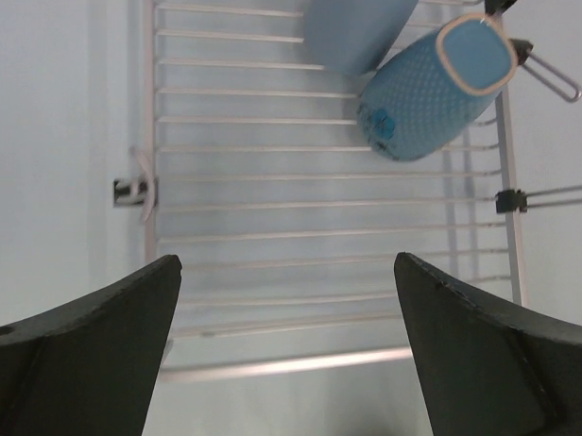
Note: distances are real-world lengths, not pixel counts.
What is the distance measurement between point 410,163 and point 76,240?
0.319 m

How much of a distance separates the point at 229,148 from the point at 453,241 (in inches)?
9.47

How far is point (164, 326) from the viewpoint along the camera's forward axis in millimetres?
134

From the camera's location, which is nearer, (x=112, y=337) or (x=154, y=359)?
(x=112, y=337)

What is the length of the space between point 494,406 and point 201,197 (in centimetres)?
29.4

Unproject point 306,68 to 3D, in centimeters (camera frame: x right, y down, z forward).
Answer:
(1.5, -14.5, 35.8)

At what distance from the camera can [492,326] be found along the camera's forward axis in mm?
74

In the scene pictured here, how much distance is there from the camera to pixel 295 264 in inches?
13.55

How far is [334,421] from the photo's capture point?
341 millimetres

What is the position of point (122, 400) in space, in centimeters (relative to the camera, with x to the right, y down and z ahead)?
(-4.7, 5.1, 10.1)

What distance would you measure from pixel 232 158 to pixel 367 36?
0.153 meters

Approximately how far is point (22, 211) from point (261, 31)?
26.8 centimetres

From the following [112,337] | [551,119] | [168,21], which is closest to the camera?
[112,337]

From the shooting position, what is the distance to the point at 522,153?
15.50 inches

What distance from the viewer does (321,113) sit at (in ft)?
1.178

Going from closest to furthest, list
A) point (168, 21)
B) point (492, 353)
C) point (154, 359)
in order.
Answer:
point (492, 353), point (154, 359), point (168, 21)

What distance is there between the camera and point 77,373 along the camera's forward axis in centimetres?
8.2

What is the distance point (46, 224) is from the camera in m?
0.311

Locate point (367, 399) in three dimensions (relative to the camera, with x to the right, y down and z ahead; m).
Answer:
(0.072, 0.172, 0.347)

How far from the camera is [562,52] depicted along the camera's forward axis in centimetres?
41.2

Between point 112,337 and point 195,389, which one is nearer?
point 112,337

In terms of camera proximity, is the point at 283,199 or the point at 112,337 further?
the point at 283,199

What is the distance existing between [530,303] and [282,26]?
0.380m
